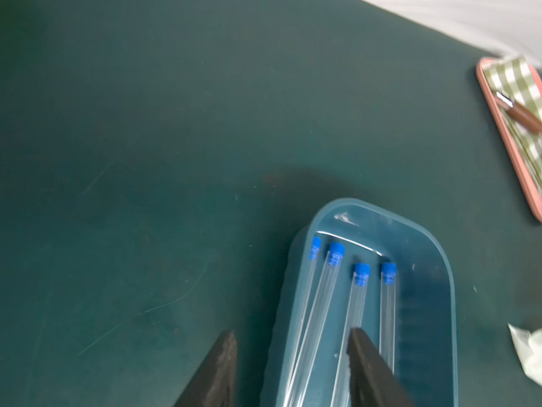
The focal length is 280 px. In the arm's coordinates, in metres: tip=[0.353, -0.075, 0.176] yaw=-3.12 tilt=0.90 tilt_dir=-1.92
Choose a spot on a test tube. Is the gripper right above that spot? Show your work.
Test tube: at (294, 399)
Where the gripper would land: (209, 320)
Offset right in the image ≈ 0.077 m
Offset up in the image ≈ -0.060 m
Image right, in the arm's axes = (cos(yaw), sin(yaw)) = (cos(-3.12), sin(-3.12)) = (-1.000, -0.022)
Image up, in the arm's axes = (-sin(yaw), cos(yaw)) = (0.022, -1.000)
Move = offset right * image right + offset up * image up = 0.077 * (-1.000, -0.022) + (-0.060) * (0.022, -1.000) = (-0.078, 0.058) m
New position = tip + move = (0.353, -0.075) + (-0.078, 0.058) = (0.275, -0.017) m
Distance to move = sqrt((-0.078)^2 + 0.058^2) = 0.097 m
Lined up (within 0.02 m)? 0.097 >= 0.02, so no
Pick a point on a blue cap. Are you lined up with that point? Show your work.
Blue cap: at (361, 269)
Where the gripper would land: (209, 320)
Offset right in the image ≈ 0.149 m
Offset up in the image ≈ 0.043 m
Image right, in the arm's axes = (cos(yaw), sin(yaw)) = (cos(-3.12), sin(-3.12)) = (-1.000, -0.022)
Image up, in the arm's axes = (-sin(yaw), cos(yaw)) = (0.022, -1.000)
Move = offset right * image right + offset up * image up = 0.149 * (-1.000, -0.022) + 0.043 * (0.022, -1.000) = (-0.148, -0.046) m
New position = tip + move = (0.353, -0.075) + (-0.148, -0.046) = (0.205, -0.121) m
Distance to move = sqrt((-0.148)^2 + (-0.046)^2) = 0.155 m
Lined up (within 0.02 m)? 0.155 >= 0.02, so no
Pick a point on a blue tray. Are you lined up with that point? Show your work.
Blue tray: at (378, 235)
Where the gripper would land: (209, 320)
Offset right in the image ≈ 0.166 m
Offset up in the image ≈ 0.075 m
Image right, in the arm's axes = (cos(yaw), sin(yaw)) = (cos(-3.12), sin(-3.12)) = (-1.000, -0.022)
Image up, in the arm's axes = (-sin(yaw), cos(yaw)) = (0.022, -1.000)
Move = offset right * image right + offset up * image up = 0.166 * (-1.000, -0.022) + 0.075 * (0.022, -1.000) = (-0.164, -0.079) m
New position = tip + move = (0.353, -0.075) + (-0.164, -0.079) = (0.189, -0.154) m
Distance to move = sqrt((-0.164)^2 + (-0.079)^2) = 0.182 m
Lined up (within 0.02 m)? 0.182 >= 0.02, so no
